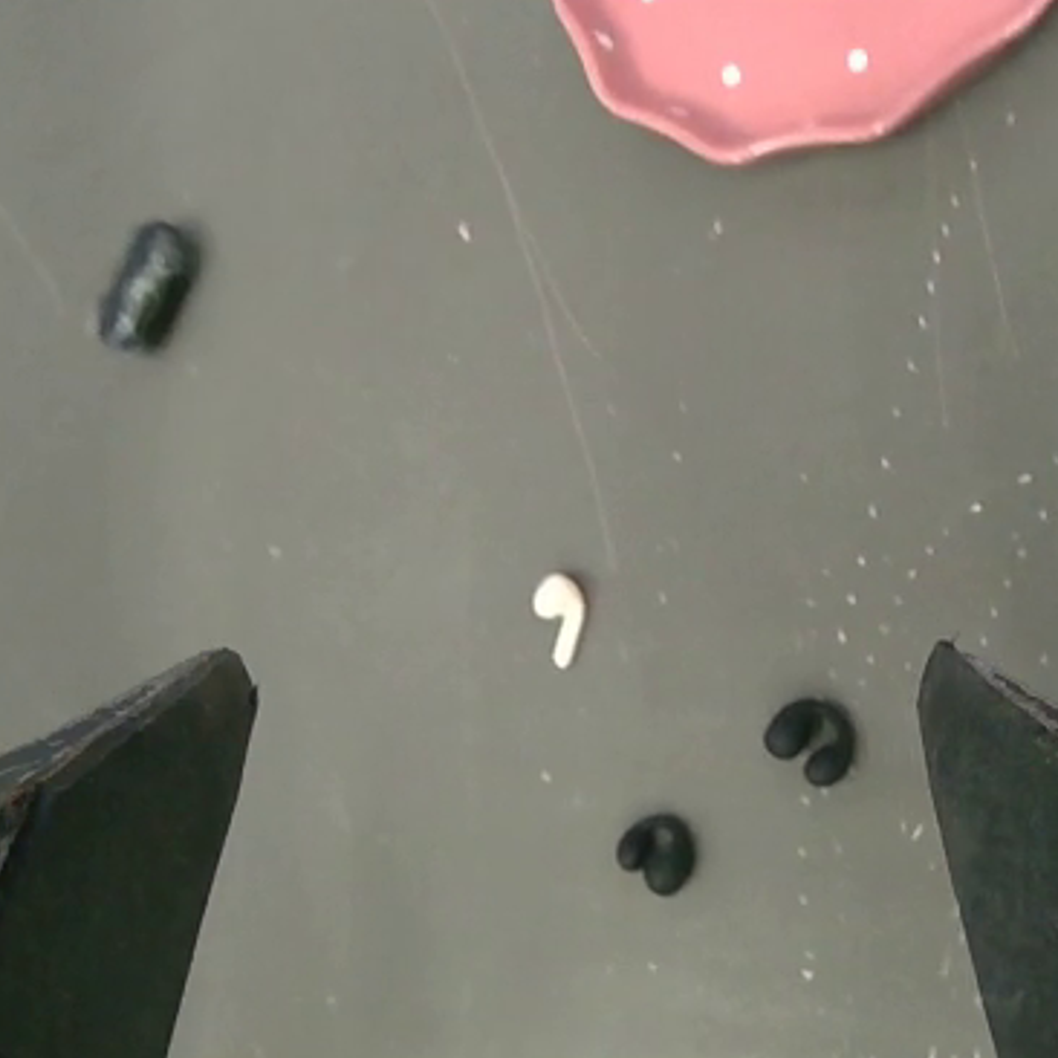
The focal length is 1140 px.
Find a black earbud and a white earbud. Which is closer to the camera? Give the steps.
Black earbud: pixel (802, 727), depth ≈ 34.1 cm
White earbud: pixel (559, 599), depth ≈ 39.6 cm
Depths: 34.1 < 39.6
Closer: black earbud
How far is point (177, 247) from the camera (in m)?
0.52
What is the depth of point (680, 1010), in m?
0.36
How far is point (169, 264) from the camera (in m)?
0.52
